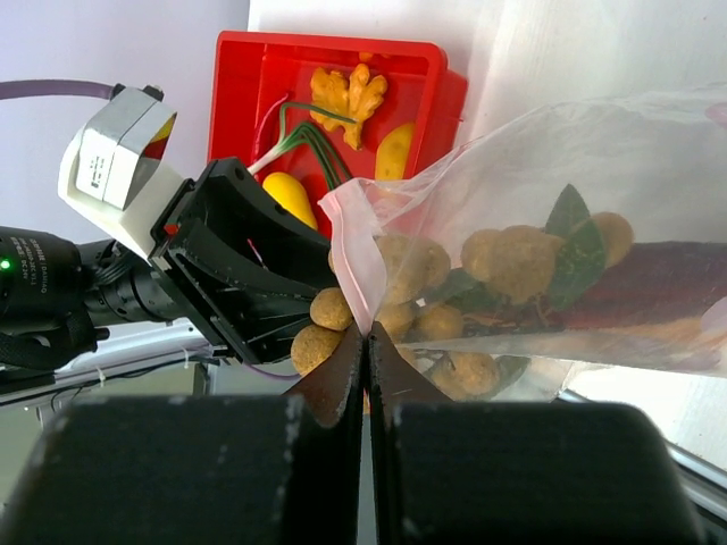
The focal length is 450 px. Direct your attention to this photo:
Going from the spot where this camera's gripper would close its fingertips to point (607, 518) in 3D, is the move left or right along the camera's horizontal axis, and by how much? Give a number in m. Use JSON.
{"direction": "right", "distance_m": 0.017}

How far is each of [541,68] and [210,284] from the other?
370 millimetres

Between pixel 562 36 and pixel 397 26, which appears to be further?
pixel 397 26

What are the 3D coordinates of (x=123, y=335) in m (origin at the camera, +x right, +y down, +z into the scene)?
(-0.440, 0.151, 0.821)

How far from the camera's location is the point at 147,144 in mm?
189

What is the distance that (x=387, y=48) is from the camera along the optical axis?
1.434ft

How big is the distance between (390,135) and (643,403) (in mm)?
354

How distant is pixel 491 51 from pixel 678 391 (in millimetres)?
367

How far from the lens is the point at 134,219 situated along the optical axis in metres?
0.206

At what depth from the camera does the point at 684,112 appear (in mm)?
337

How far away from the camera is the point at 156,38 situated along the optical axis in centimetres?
71.8

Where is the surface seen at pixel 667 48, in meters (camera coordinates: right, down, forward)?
(0.252, -0.165, 0.345)

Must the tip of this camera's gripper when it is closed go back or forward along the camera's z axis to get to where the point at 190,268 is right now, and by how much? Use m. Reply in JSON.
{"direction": "forward", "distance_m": 0.076}

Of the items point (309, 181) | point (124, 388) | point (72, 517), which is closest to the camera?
point (72, 517)

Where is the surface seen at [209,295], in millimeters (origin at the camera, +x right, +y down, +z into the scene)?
(-78, 21, 233)

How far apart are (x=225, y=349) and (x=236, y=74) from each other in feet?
1.663

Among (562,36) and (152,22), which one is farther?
(152,22)

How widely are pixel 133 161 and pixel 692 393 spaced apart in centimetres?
43.9

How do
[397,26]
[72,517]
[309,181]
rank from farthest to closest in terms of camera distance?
[309,181] → [397,26] → [72,517]

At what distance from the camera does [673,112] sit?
341mm

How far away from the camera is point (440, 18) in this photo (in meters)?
0.490

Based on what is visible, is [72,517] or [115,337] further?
[115,337]

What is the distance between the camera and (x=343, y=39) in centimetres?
48.2

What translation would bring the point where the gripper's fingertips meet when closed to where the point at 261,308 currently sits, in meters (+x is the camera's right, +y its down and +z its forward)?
(-0.051, 0.012, 0.093)

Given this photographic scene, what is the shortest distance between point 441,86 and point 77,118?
0.581 metres

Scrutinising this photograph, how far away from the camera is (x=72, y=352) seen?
260 mm

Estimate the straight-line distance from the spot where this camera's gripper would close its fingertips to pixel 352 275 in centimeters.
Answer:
1.1
